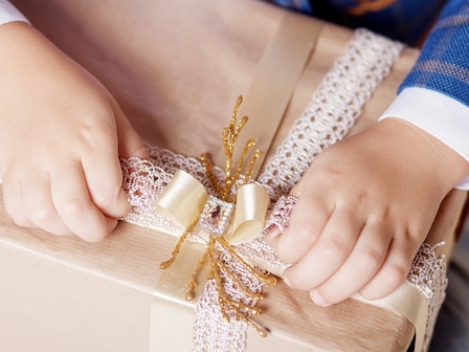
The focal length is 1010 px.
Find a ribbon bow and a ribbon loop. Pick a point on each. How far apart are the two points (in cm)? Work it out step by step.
Ribbon bow: at (222, 220), depth ~ 41.4 cm
Ribbon loop: at (249, 213), depth ~ 40.0 cm
Offset across the image ~ 1.1 cm
Depth offset = 41.4 - 40.0 = 1.4 cm
Total distance = sqrt(offset across the image**2 + depth offset**2) = sqrt(1.1**2 + 1.4**2) = 1.8 cm
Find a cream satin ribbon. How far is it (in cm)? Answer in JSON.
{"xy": [204, 205], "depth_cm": 41.3}
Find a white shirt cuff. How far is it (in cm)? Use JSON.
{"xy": [463, 136], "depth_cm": 43.7}
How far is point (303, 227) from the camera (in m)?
0.401
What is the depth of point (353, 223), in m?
0.406
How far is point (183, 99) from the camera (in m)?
0.473
